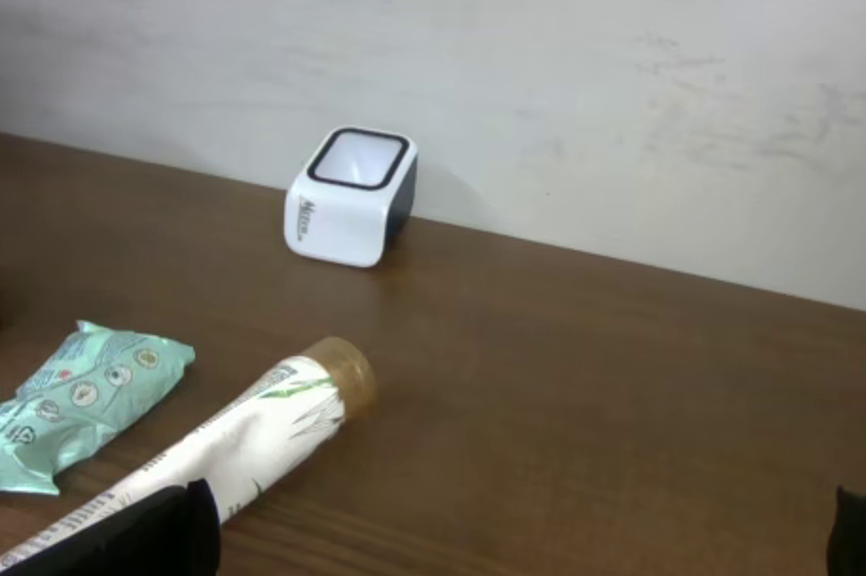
Prompt: Which would survive longer if the image were gradually cropped from the right: the white tube at pixel 251,444 or the pale green packet at pixel 14,442?
Response: The pale green packet.

Prompt: To separate the white tube at pixel 251,444 from the pale green packet at pixel 14,442 by inserting the gripper between them, on which side of the pale green packet at pixel 14,442 does it enter in the image, left or right?
Response: Right.

